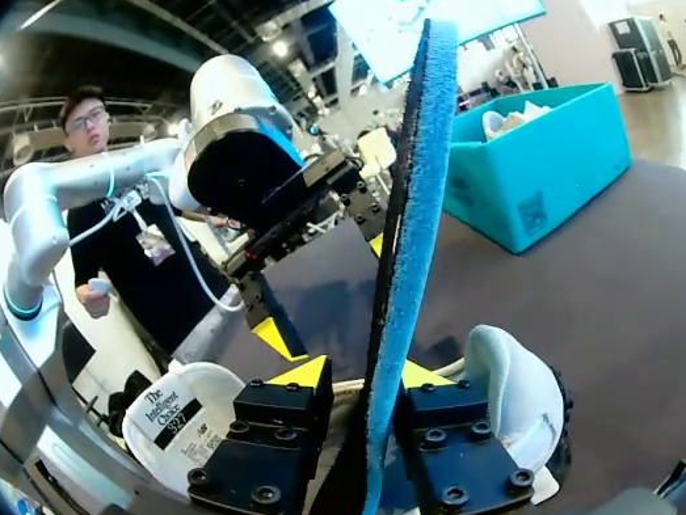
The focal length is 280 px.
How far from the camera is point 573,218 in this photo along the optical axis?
0.264 m

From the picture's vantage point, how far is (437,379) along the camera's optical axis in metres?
0.089

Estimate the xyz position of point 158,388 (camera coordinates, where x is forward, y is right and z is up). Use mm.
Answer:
(101, -91, -63)

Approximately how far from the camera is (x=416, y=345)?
275 mm

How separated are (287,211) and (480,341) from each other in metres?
0.165

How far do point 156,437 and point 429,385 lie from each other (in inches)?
4.84

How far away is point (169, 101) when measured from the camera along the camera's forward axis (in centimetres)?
442.6

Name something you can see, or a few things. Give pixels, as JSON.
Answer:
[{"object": "insole", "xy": [412, 195]}]

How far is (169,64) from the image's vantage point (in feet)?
11.274

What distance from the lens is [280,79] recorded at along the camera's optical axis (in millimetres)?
5739

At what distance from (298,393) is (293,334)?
0.374 feet

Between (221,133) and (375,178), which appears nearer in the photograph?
(221,133)

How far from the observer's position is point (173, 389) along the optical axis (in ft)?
0.355

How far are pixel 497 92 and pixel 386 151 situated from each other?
4697mm

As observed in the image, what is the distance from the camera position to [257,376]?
39.1cm

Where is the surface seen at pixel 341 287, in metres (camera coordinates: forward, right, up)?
(0.492, -0.003, -0.054)

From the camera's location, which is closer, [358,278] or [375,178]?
[358,278]
